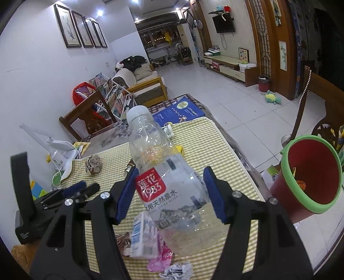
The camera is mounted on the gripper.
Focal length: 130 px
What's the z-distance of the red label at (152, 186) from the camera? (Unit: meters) 0.10 m
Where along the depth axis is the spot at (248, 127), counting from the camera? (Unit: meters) 1.40 m
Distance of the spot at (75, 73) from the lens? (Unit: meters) 1.01 m
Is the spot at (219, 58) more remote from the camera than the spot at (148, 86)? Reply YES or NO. YES
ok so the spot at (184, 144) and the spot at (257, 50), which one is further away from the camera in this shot The spot at (257, 50)
